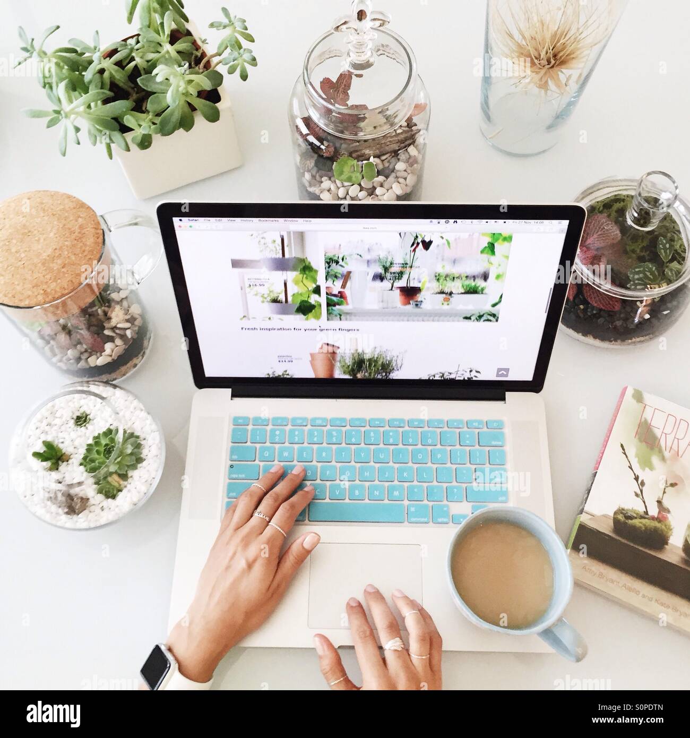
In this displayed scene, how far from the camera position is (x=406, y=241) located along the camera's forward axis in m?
0.69

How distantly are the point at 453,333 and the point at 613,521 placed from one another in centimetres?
29

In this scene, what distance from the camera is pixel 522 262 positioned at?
2.29 feet

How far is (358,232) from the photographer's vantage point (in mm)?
679

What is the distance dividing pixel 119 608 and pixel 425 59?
87cm

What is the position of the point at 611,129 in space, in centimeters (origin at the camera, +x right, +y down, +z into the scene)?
(39, -35, 99)

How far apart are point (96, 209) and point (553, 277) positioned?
63 cm

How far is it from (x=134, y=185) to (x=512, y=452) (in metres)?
0.60

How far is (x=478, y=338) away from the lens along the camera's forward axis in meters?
0.78

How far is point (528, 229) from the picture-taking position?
668 mm

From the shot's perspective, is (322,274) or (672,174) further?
(672,174)

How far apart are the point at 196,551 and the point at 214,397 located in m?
0.18

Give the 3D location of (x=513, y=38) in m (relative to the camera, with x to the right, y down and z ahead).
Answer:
(0.21, -0.41, 0.85)

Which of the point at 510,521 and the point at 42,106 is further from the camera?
the point at 42,106

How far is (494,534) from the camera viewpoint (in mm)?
733

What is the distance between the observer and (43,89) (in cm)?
102

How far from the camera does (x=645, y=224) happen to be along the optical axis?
0.82 m

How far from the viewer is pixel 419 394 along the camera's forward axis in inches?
32.8

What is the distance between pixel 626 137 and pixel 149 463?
80 cm

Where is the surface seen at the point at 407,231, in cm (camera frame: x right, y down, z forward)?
(6, -14, 68)

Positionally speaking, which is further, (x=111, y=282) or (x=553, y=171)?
(x=553, y=171)
